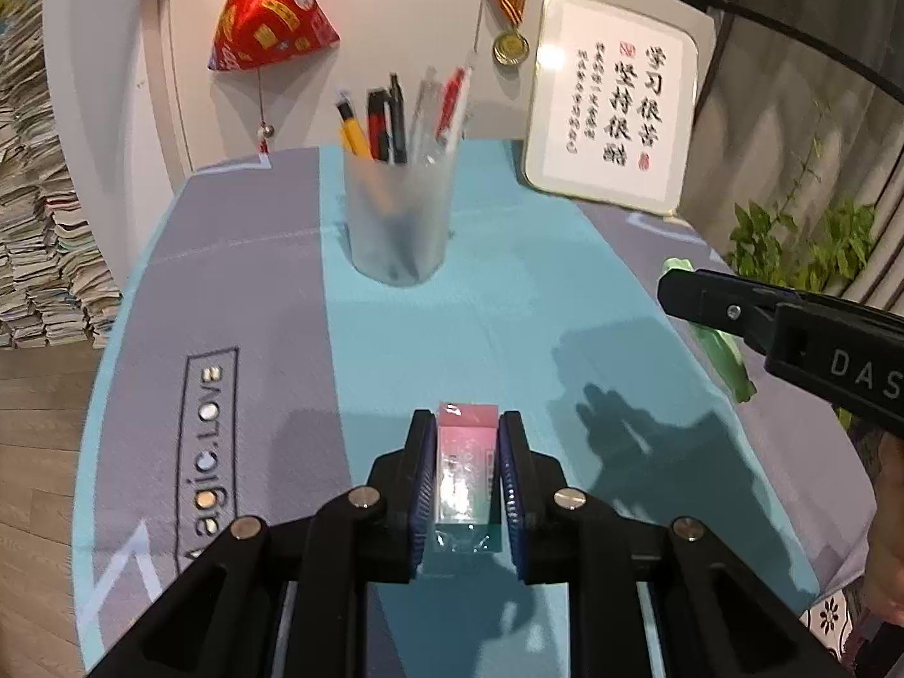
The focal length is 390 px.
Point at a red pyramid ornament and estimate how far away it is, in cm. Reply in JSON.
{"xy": [269, 21], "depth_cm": 32.4}
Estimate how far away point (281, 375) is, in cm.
21.2
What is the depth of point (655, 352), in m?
0.264
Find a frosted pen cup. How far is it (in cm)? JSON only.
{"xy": [397, 205], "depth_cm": 22.8}
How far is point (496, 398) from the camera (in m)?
0.224
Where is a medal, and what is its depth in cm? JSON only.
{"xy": [510, 50], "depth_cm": 54.7}
